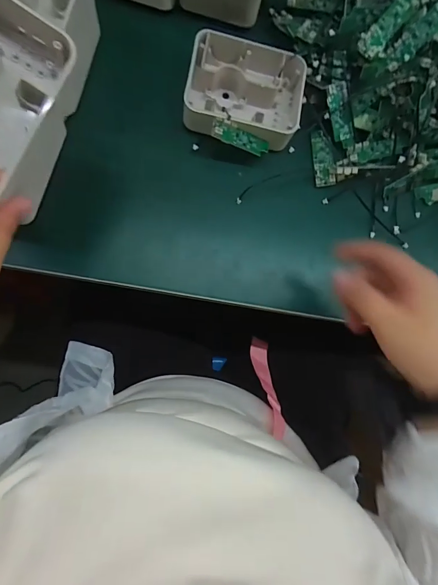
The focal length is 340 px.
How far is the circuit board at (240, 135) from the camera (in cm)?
37.9
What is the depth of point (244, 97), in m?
0.37
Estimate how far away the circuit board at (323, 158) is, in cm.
41.0
